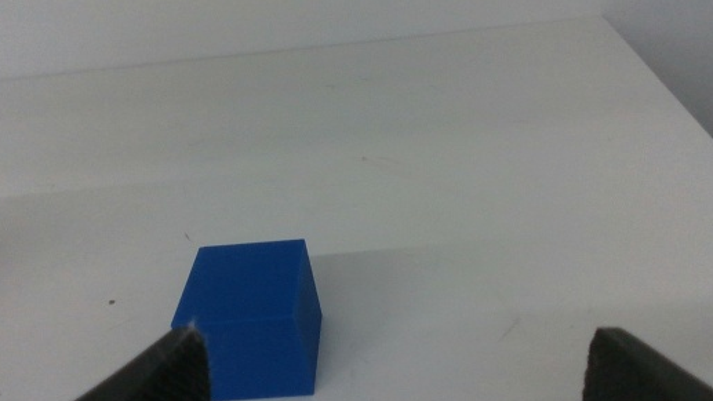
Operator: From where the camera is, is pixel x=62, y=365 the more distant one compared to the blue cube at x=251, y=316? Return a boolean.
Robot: True
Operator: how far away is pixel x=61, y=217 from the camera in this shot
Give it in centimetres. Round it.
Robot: Maybe 43 cm.
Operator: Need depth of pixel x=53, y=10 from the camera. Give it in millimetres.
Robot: The camera is 622 mm from pixel x=53, y=10.
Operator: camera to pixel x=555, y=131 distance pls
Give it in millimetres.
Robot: Pixel x=555, y=131 sits about 443 mm away.
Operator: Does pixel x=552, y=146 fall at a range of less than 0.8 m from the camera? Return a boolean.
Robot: True
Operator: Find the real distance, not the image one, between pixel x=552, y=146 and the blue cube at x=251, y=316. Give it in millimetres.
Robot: Approximately 261 mm.
